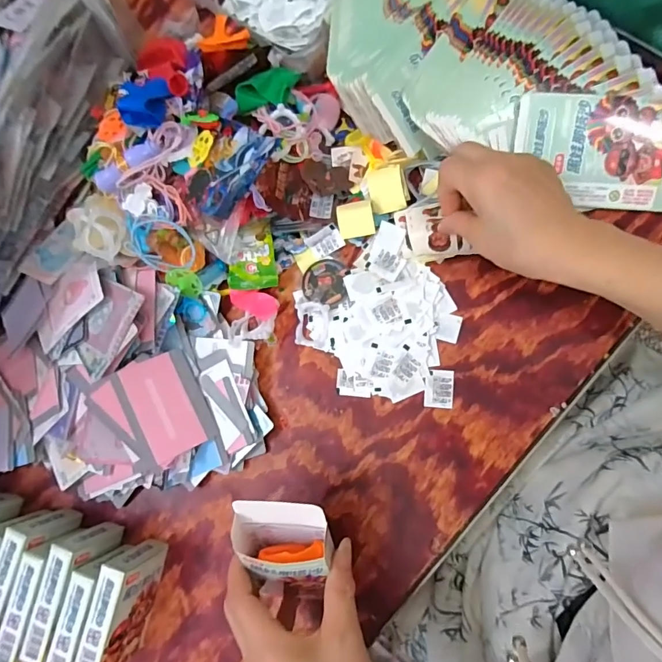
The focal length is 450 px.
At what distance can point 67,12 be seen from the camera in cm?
42.1

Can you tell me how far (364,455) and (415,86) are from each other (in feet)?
1.001

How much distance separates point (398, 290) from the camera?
0.389 m

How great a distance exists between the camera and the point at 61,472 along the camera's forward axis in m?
0.427

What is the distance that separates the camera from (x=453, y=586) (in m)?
0.410

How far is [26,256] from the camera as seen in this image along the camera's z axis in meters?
0.471

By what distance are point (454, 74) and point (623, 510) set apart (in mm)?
358

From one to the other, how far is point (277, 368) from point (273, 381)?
1.2cm

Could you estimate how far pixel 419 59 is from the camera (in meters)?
0.350

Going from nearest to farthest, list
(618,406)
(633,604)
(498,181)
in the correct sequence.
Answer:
(633,604) → (498,181) → (618,406)

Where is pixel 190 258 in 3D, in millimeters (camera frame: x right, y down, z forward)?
(-126, -66, 409)

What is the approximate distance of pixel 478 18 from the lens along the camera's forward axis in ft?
1.126

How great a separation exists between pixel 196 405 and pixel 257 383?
0.056 meters

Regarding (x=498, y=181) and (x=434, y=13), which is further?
(x=434, y=13)

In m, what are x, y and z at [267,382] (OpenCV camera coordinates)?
(-0.058, 0.048, 0.415)

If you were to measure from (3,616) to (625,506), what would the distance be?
49.5 centimetres

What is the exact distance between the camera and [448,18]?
34.8cm

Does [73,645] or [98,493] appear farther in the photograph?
[98,493]

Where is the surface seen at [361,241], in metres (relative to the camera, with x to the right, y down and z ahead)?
(0.028, -0.082, 0.412)

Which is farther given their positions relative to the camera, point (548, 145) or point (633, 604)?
point (548, 145)

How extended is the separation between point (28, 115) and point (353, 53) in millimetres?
313

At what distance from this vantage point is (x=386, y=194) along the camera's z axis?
401 mm

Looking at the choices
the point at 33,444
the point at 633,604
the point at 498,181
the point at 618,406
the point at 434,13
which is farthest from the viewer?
the point at 33,444
